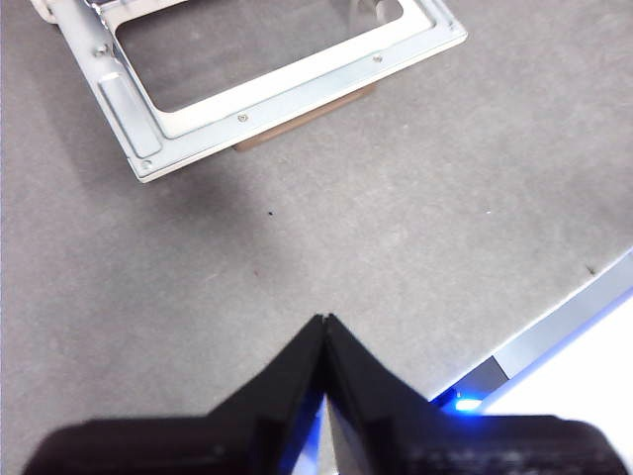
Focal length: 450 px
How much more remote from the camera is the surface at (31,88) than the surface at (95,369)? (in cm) About 5.3 centimetres.
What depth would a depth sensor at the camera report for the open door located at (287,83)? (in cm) About 34.3 centimetres.
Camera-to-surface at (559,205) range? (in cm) About 39.0 centimetres.
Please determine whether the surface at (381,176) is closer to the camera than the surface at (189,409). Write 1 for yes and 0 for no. 0
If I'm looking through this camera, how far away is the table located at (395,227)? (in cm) About 36.5 centimetres.
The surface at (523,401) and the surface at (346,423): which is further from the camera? The surface at (523,401).
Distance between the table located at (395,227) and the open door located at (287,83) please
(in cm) About 14.0 centimetres.
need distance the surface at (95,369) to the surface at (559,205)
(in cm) About 38.6 centimetres.
